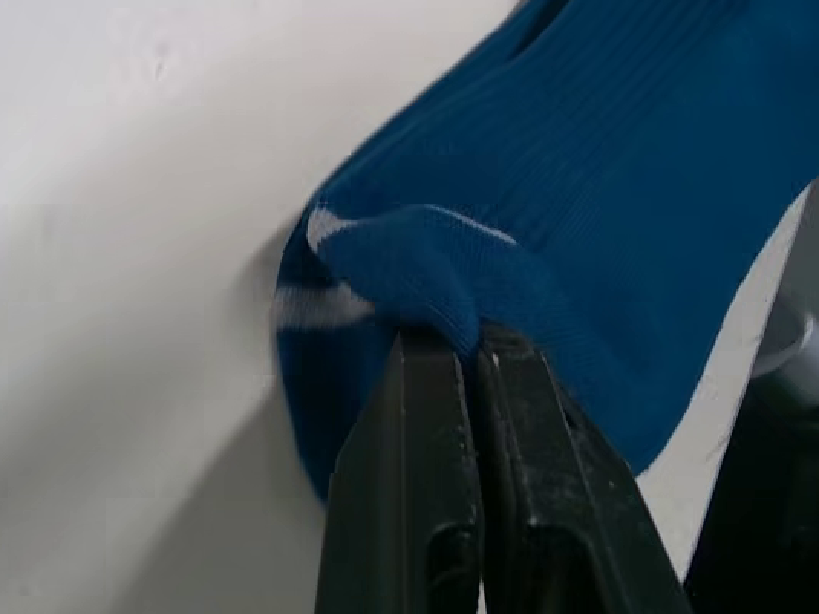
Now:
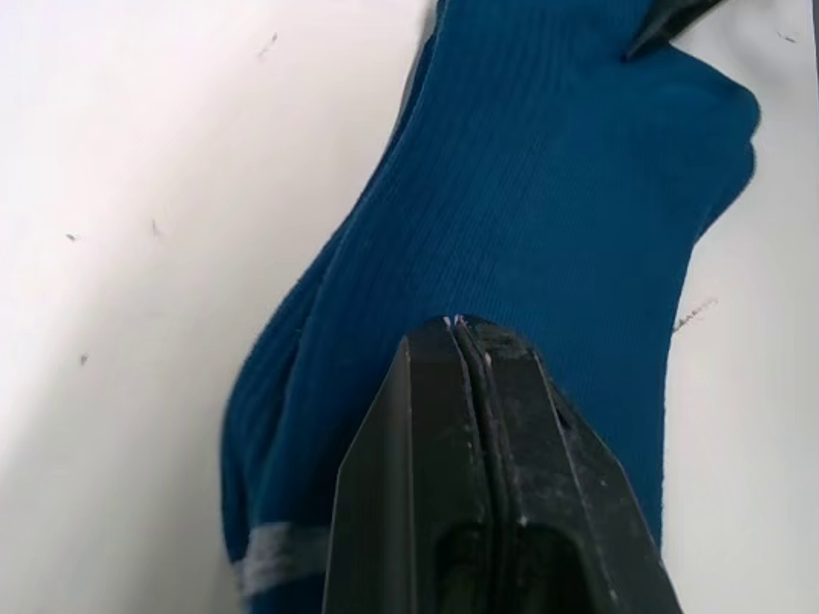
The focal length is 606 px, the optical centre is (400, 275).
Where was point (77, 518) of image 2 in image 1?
[106, 177]
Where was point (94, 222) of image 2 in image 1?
out of view
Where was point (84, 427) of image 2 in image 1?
[139, 118]
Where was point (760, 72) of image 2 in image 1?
hidden
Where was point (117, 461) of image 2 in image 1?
[157, 152]
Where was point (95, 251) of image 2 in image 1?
[198, 1]
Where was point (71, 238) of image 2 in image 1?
out of view
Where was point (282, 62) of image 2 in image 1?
out of view
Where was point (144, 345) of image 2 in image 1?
[213, 84]
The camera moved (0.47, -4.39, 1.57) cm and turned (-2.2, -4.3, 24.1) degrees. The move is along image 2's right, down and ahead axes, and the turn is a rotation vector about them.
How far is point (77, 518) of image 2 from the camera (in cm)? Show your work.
Match in image 1: (106, 177)
Lens distortion: small
Corrected for the turn = (106, 177) rotated by (2.2, 4.3, -24.1) degrees = (140, 273)
Parallax in y = 273 - 518 = -245 px
Pixels from centre = 273 - 275 = -2 px
Depth = (focal length · move down - pixels from centre · move ahead) / parallax = (606 · (-4.39) - (-2) · 1.57) / (-245) = (-2660.34 - (-3.14)) / (-245) = -2657.2 / (-245) = 10.8 cm
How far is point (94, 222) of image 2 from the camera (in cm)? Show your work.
Match in image 1: out of view, so can't triangulate
Depth by eye ≈ 13.7 cm
